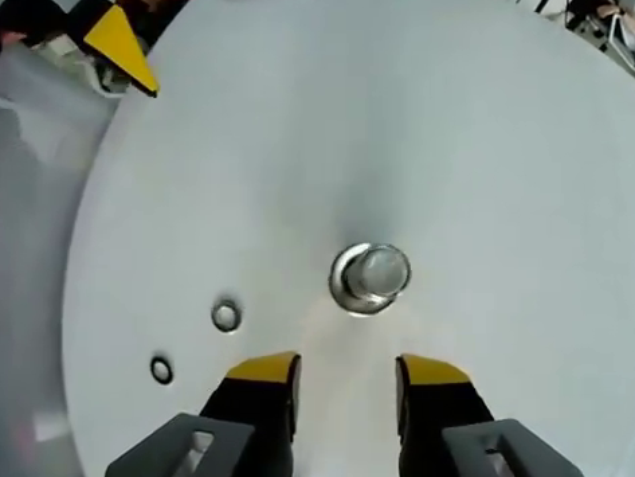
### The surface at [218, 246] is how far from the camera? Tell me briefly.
Close to 16.1 centimetres.

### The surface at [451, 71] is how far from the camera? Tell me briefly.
Close to 17.8 centimetres.

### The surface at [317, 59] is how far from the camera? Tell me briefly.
Close to 18.5 centimetres.

